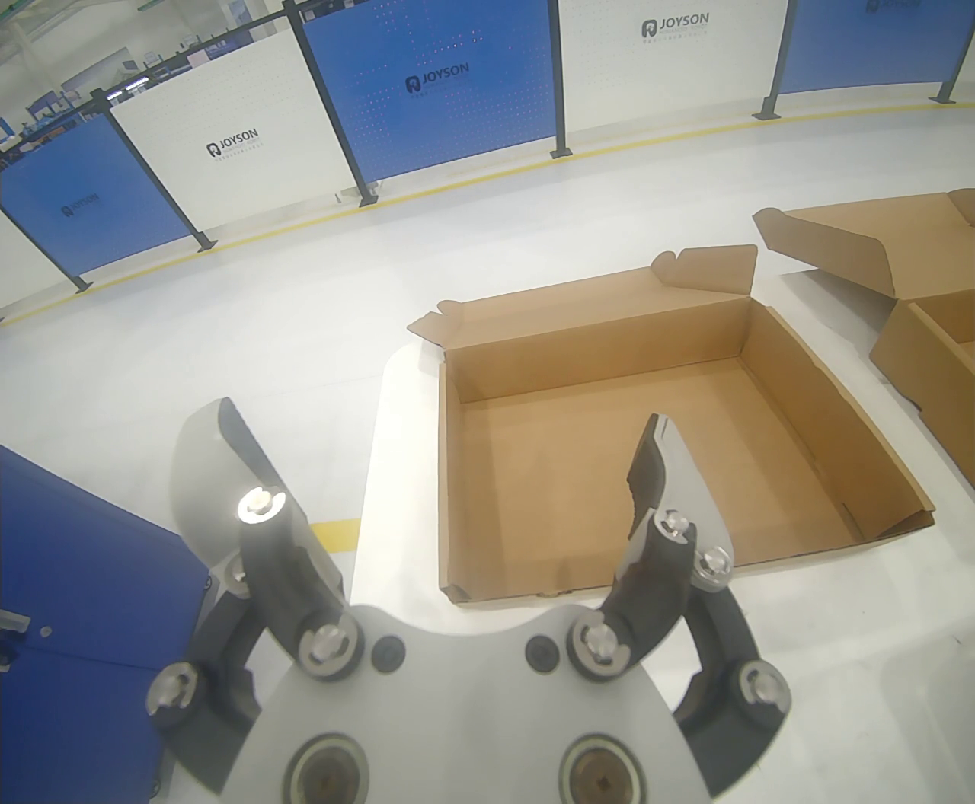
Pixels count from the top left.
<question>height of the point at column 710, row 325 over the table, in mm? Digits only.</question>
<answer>43</answer>
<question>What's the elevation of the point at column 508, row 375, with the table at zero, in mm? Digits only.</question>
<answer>26</answer>
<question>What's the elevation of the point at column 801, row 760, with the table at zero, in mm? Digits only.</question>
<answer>0</answer>
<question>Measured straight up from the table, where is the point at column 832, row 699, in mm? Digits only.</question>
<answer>0</answer>
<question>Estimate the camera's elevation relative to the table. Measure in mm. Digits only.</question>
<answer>319</answer>
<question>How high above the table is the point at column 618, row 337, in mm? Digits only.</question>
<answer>46</answer>
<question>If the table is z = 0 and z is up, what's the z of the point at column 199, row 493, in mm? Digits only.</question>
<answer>250</answer>
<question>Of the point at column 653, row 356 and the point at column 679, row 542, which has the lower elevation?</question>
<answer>point at column 653, row 356</answer>
